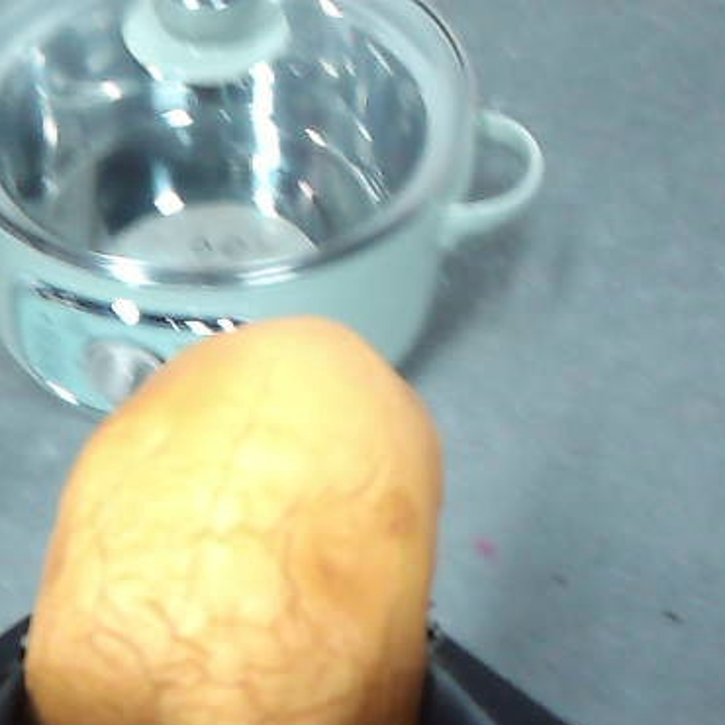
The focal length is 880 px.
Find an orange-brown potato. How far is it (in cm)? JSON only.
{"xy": [228, 655], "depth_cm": 8.8}
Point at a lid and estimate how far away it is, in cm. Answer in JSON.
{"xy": [159, 142], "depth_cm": 50.2}
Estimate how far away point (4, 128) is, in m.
0.43
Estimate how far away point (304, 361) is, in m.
0.11
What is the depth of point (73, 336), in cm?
38.1
